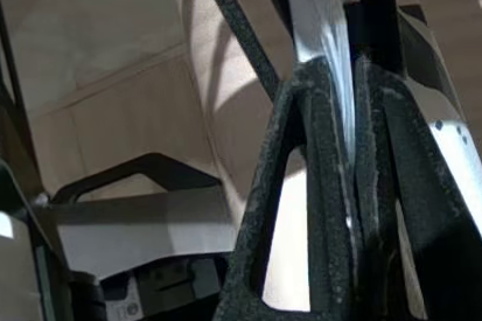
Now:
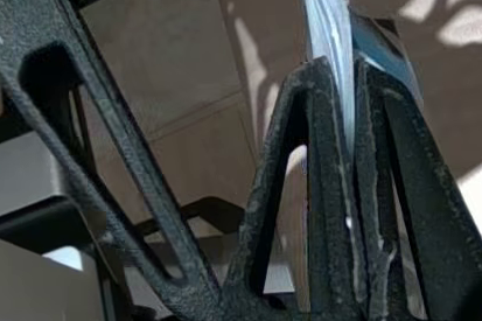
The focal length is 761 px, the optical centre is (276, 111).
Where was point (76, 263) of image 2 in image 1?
[5, 230]
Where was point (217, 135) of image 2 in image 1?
[162, 88]
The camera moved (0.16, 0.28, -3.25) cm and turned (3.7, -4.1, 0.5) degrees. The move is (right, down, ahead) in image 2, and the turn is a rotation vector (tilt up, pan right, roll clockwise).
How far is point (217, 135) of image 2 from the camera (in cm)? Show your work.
Same point in image 1: (162, 88)
Lens distortion: small
Corrected for the turn = (162, 88) rotated by (-3.7, 4.1, -0.5) degrees = (217, 138)
Shift in y = 138 - 135 = 3 px, too small to triangulate
Estimated depth: about 132.4 cm
